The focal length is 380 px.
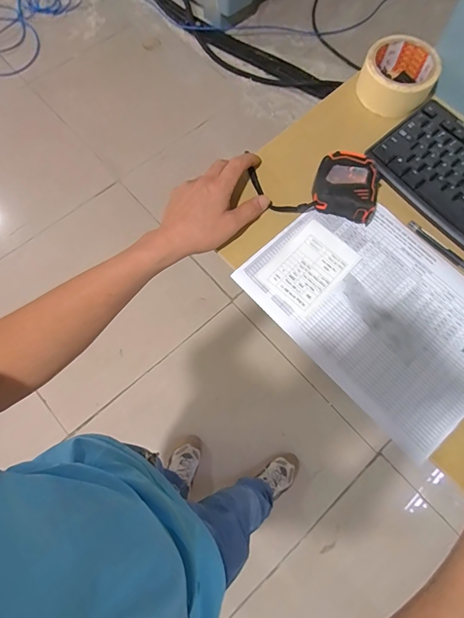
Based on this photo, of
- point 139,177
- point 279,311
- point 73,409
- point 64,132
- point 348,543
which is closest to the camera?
point 279,311

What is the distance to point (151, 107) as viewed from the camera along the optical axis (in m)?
1.87

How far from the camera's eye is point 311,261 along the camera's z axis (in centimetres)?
46.2

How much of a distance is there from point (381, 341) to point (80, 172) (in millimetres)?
1790

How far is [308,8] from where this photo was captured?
2.00 meters

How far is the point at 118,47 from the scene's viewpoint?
6.499 ft

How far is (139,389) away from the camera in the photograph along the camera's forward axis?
4.790 ft

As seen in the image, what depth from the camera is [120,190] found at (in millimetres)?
1714

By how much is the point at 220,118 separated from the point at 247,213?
1559mm

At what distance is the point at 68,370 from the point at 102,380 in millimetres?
128

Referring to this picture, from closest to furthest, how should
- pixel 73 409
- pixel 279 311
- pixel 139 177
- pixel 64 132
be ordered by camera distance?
pixel 279 311
pixel 73 409
pixel 139 177
pixel 64 132

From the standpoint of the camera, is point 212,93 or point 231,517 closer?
point 231,517

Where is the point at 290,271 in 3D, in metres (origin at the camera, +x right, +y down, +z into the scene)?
(0.071, -0.046, 0.459)

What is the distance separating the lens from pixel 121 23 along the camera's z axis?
2.00 metres

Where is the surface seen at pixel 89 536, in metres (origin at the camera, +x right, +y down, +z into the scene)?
(-0.124, 0.198, 0.329)

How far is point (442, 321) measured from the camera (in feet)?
1.45

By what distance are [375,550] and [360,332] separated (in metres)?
1.12

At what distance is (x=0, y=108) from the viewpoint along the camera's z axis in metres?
2.04

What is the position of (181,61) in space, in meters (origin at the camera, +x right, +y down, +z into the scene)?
(-0.261, -1.272, 1.941)

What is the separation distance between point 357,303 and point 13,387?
0.39 metres

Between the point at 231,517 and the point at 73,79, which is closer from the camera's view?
the point at 231,517

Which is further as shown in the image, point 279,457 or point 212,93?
point 212,93

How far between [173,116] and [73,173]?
1.819 ft
